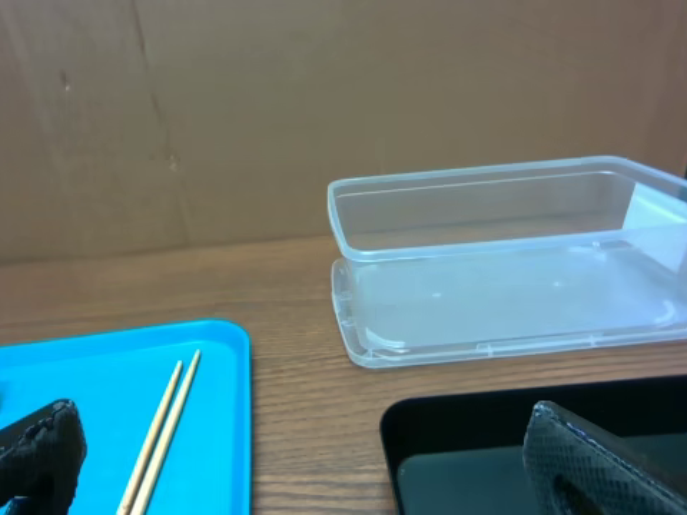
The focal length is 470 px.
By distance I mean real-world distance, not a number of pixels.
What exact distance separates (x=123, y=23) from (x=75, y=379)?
391 mm

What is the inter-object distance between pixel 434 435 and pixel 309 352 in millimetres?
143

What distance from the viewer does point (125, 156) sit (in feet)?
1.869

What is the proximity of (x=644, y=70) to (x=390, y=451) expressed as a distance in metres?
0.574

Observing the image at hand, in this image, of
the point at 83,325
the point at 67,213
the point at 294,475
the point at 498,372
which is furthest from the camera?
the point at 67,213

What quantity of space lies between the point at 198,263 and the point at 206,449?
12.53 inches

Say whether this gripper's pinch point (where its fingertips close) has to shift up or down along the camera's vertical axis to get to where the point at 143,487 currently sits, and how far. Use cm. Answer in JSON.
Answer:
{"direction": "down", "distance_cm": 11.1}

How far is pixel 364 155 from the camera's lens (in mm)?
607

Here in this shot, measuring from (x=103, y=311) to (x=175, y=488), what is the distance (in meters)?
0.276

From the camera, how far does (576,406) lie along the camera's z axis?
1.022ft

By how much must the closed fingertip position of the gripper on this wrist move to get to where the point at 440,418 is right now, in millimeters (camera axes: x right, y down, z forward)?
(70, 69, 210)

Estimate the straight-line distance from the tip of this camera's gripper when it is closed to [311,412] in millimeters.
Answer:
269

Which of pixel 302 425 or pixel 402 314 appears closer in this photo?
pixel 302 425

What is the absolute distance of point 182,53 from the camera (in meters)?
0.524

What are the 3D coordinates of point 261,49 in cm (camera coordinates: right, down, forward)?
(-9.6, -24.3, 53.3)

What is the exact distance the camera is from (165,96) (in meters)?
0.543

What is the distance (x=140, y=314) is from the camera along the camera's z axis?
48.5cm

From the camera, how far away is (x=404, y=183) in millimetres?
497

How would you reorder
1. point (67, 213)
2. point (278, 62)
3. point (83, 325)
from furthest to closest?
point (67, 213)
point (278, 62)
point (83, 325)

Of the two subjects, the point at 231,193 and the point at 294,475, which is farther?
the point at 231,193

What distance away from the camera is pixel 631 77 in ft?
1.975

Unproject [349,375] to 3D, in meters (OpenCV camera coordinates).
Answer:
(0.005, 0.098, 0.386)

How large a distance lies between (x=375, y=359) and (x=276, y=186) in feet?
1.000

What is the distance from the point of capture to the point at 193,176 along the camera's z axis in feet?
1.943

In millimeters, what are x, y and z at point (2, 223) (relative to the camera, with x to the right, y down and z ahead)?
(-465, -46, 590)

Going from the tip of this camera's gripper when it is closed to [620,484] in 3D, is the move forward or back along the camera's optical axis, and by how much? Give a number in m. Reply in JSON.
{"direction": "back", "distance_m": 0.023}

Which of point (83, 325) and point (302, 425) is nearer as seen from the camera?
point (302, 425)
